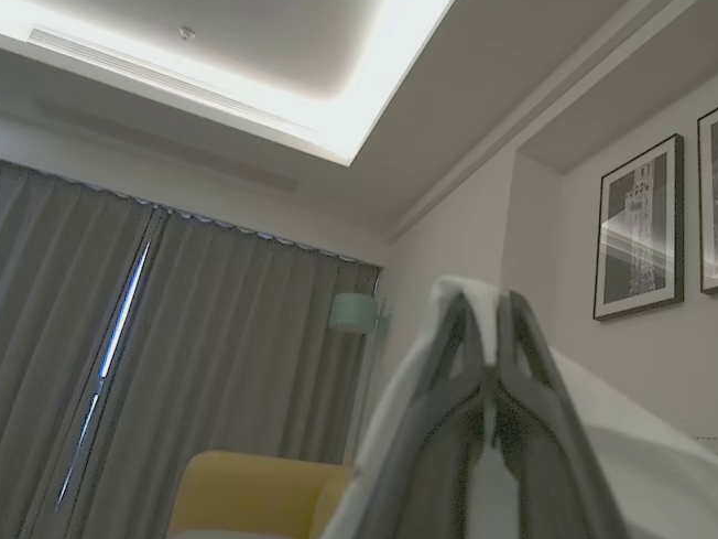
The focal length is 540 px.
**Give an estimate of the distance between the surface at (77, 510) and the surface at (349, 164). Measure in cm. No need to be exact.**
239 cm

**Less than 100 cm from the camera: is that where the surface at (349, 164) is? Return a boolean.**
false

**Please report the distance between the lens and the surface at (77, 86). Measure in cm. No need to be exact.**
320 cm

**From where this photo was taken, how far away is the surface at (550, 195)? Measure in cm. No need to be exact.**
235 cm

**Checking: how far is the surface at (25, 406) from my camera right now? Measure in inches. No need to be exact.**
131 in

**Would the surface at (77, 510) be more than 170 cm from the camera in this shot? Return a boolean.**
true

